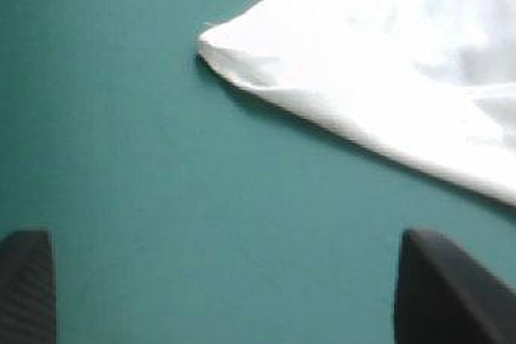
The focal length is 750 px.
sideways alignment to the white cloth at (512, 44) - 12.1 centimetres right
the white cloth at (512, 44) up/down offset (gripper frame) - 2.5 centimetres down
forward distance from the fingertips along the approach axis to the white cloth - 20.0 centimetres
